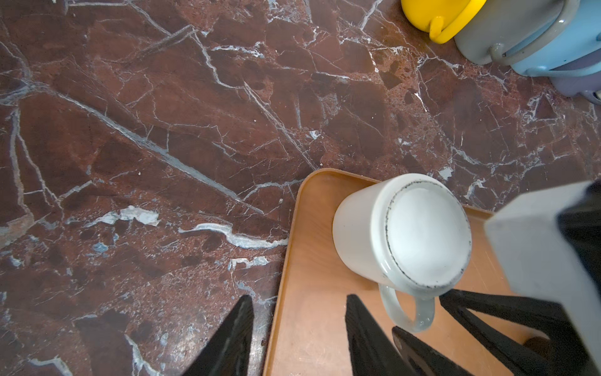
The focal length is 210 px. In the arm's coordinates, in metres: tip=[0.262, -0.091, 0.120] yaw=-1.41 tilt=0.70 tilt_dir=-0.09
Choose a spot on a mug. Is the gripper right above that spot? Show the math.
Mug: at (403, 234)
Going straight down, the gripper lands at: (272, 269)
Gap right in the picture ≈ 0.081 m
Gap up in the picture ≈ 0.030 m
Picture right, in the arm's axes = (cos(yaw), sin(yaw)) = (cos(-1.41), sin(-1.41)) = (0.160, -0.987)
Picture up, in the arm's axes = (-sin(yaw), cos(yaw)) = (0.987, 0.160)
Move = gap right × picture right + gap up × picture up = 0.081 × (0.160, -0.987) + 0.030 × (0.987, 0.160) = (0.043, -0.075) m
New position = tip + move = (0.262, -0.091) + (0.043, -0.075) = (0.305, -0.166) m
Distance to move = √(0.043² + (-0.075)²) = 0.086 m
Lined up (within 0.02 m)? 0.086 ≥ 0.02, so no
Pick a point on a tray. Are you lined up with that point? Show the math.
Tray: at (312, 279)
Going straight down, the gripper lands at: (272, 269)
Gap right in the picture ≈ 0.039 m
Gap up in the picture ≈ -0.009 m
Picture right, in the arm's axes = (cos(yaw), sin(yaw)) = (cos(-1.41), sin(-1.41)) = (0.160, -0.987)
Picture up, in the arm's axes = (-sin(yaw), cos(yaw)) = (0.987, 0.160)
Move = gap right × picture right + gap up × picture up = 0.039 × (0.160, -0.987) + (-0.009) × (0.987, 0.160) = (-0.003, -0.040) m
New position = tip + move = (0.262, -0.091) + (-0.003, -0.040) = (0.259, -0.131) m
Distance to move = √((-0.003)² + (-0.040)²) = 0.040 m
Lined up (within 0.02 m)? 0.040 ≥ 0.02, so no
